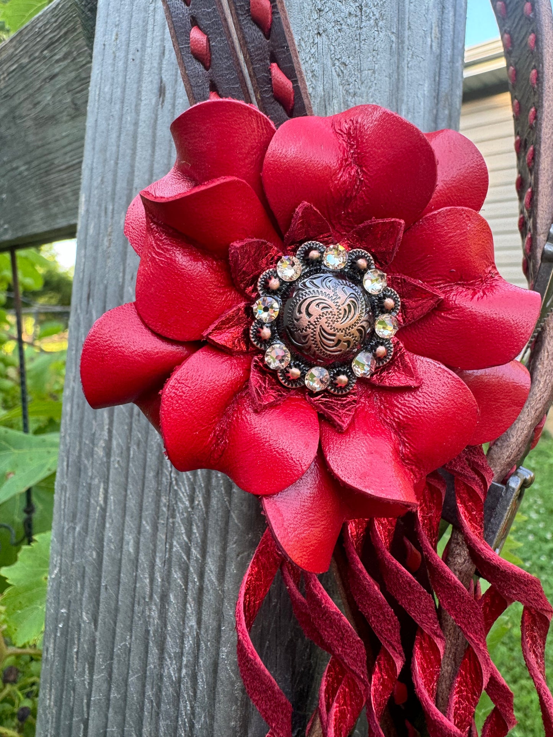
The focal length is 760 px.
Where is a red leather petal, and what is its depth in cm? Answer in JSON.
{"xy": [349, 168], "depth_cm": 16.0}
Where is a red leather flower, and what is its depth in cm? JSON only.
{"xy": [317, 313], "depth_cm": 16.1}
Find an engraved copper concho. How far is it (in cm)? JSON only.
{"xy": [325, 318], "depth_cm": 16.1}
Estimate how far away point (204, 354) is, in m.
0.161
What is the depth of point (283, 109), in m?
0.170
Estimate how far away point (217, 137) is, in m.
0.153
